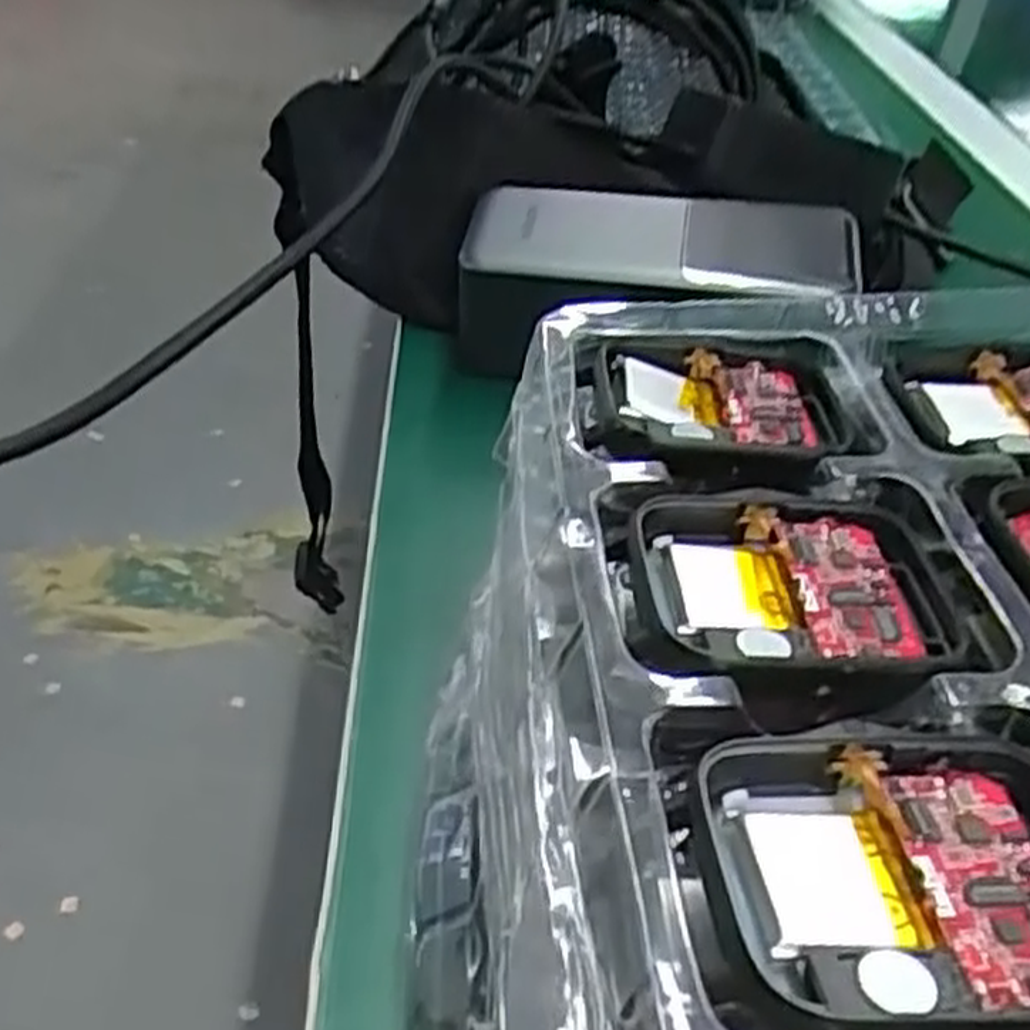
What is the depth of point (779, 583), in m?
0.153
